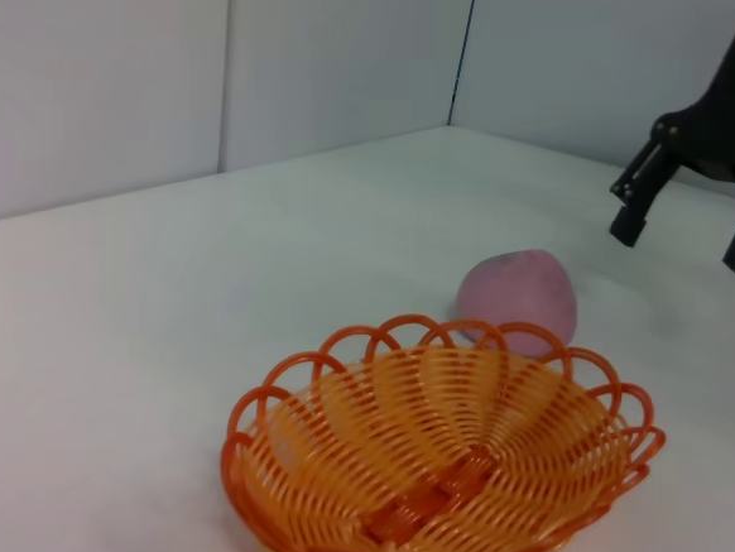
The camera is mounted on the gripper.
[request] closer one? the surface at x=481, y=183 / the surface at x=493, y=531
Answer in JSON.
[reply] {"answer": "surface at x=493, y=531"}
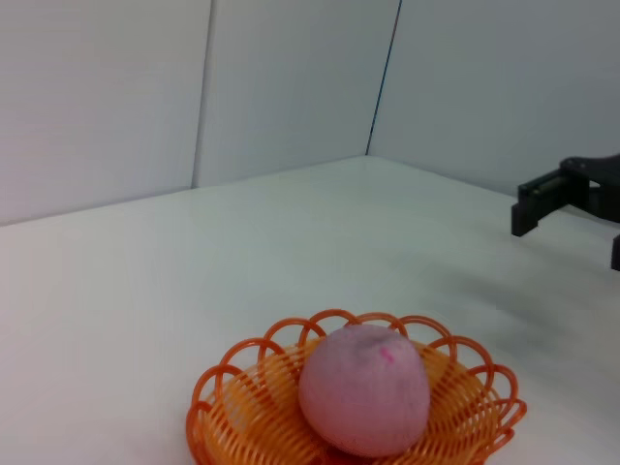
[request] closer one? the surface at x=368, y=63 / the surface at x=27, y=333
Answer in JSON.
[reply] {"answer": "surface at x=27, y=333"}
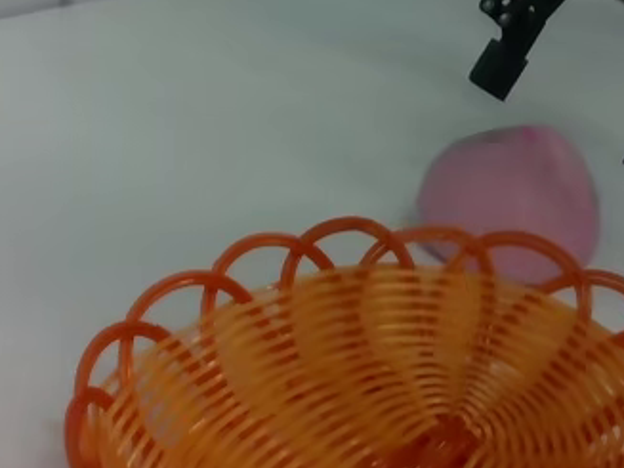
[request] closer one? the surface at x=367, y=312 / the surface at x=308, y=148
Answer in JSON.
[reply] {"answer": "surface at x=367, y=312"}
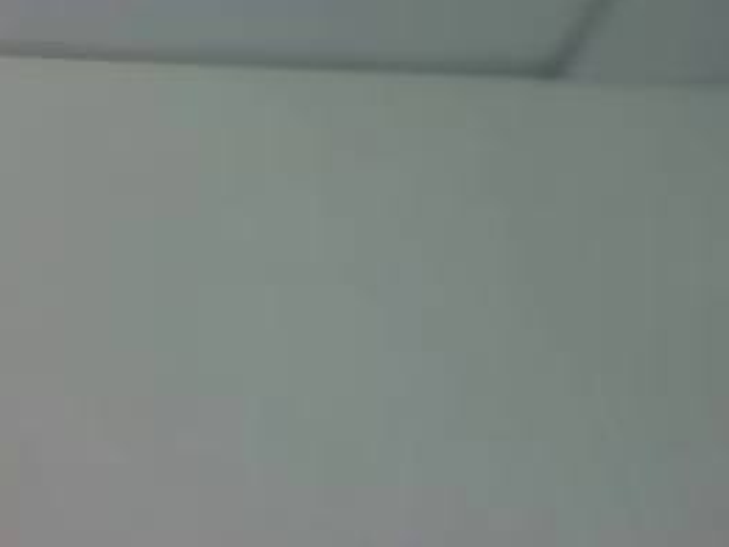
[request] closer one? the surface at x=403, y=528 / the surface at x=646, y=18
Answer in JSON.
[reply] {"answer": "surface at x=403, y=528"}
